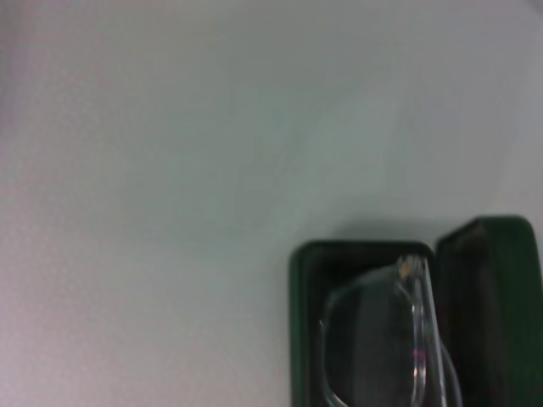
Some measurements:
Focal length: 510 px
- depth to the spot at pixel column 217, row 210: 0.230m
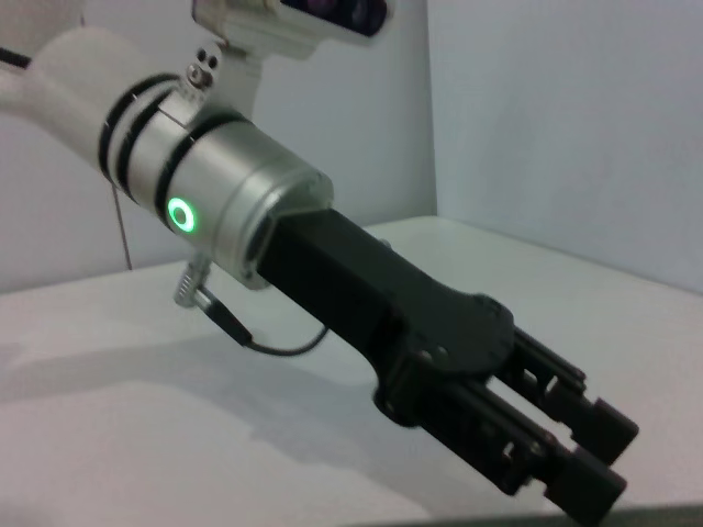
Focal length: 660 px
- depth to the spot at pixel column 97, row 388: 0.429m
